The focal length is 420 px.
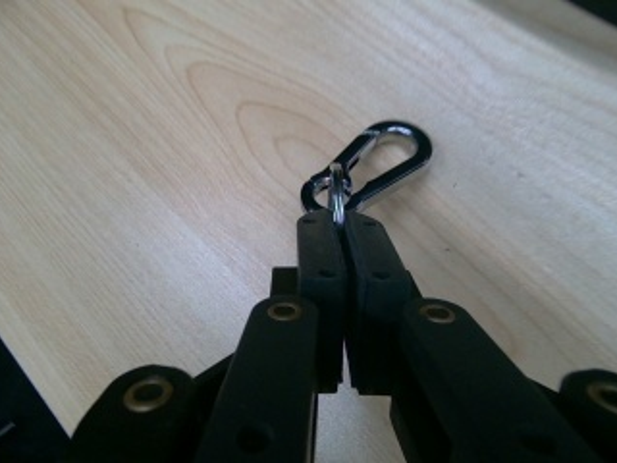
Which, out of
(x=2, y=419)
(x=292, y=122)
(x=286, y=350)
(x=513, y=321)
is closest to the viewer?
(x=286, y=350)

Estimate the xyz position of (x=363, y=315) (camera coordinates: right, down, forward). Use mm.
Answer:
(10, 16, 80)

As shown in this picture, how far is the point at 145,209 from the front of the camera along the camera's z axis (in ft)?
0.533

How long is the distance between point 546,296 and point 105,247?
6.19 inches

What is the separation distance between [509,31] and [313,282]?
0.113m

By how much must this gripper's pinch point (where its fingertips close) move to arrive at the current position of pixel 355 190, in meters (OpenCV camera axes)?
(0.009, -0.022, 0.028)

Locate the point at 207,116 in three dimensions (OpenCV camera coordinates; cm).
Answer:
(-3.9, -4.4, 16.1)

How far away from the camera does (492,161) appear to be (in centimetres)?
13.2

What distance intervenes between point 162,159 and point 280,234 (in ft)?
0.191

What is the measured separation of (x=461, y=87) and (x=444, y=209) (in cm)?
4.1

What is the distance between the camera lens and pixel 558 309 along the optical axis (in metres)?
0.122

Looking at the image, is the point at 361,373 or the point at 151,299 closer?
the point at 361,373

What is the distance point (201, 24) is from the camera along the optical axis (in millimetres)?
168

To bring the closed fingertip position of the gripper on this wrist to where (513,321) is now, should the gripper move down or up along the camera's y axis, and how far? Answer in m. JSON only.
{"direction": "down", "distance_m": 0.018}

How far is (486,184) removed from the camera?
13.2 cm

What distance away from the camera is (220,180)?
6.14 inches

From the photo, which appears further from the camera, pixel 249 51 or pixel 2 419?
pixel 2 419

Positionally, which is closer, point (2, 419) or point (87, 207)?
point (87, 207)

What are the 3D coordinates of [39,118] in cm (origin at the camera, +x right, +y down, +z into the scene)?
(-12.0, -5.0, 18.3)

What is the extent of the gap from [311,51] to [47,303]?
14.5cm

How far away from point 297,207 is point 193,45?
8.2 cm

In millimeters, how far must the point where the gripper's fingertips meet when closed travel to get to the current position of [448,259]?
41

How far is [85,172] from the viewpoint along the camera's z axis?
17.3cm

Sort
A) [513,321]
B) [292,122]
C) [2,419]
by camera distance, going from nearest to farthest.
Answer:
1. [513,321]
2. [292,122]
3. [2,419]

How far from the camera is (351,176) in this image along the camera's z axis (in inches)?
5.57

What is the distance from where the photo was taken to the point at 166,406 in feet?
0.181

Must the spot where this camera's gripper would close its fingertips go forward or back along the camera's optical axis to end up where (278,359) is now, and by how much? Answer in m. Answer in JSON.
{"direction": "back", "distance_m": 0.050}
